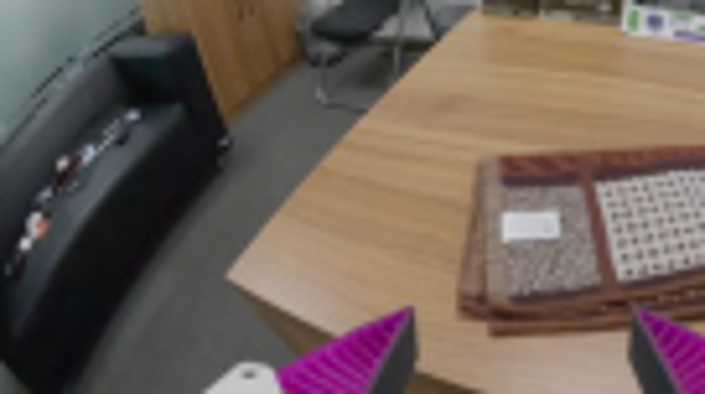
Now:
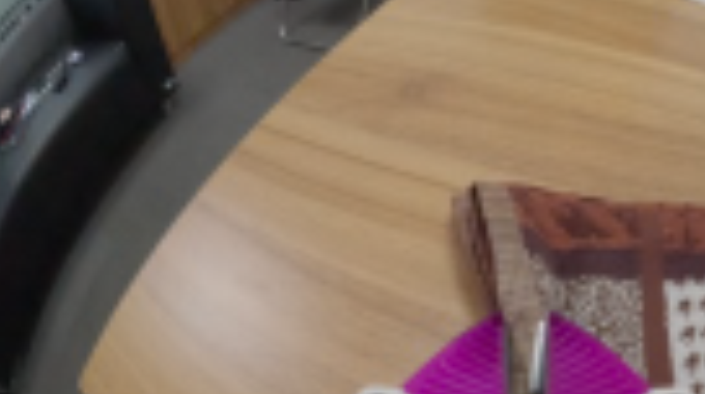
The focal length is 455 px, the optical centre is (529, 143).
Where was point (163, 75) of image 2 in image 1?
[217, 133]
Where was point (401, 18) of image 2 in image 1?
[434, 66]
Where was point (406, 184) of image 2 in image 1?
[444, 148]
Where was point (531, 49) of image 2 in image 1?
[515, 77]
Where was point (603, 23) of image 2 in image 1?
[563, 58]
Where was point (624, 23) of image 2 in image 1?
[577, 56]
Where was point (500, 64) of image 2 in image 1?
[496, 88]
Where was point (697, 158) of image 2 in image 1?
[611, 125]
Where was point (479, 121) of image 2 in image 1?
[483, 117]
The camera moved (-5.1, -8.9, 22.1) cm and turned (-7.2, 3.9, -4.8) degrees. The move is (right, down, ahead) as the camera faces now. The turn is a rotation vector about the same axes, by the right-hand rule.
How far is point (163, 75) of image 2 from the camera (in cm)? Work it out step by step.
Same point in image 1: (217, 133)
Lens distortion: too large to triangulate
Estimated depth ≈ 118.6 cm
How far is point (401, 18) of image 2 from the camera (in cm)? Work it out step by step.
Same point in image 1: (434, 66)
Lens distortion: too large to triangulate
Estimated depth ≈ 40.2 cm
